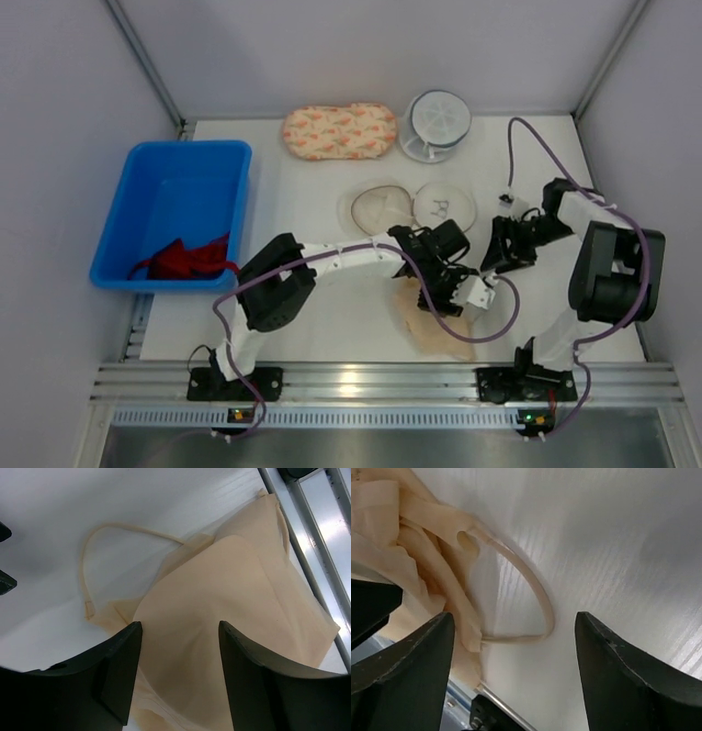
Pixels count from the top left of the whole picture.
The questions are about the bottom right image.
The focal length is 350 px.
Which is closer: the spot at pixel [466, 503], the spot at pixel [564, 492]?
The spot at pixel [564, 492].

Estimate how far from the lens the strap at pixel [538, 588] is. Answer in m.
0.200 metres.

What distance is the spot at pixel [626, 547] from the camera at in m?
0.149 metres.

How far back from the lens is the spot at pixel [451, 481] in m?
0.195 metres.

